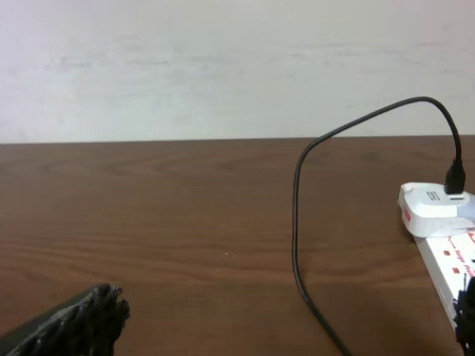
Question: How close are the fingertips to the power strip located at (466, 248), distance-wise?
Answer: 26.7 cm

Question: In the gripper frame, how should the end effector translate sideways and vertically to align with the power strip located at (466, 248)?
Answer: right by 16.3 cm and down by 10.5 cm

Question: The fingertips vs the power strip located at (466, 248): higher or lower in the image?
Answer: lower

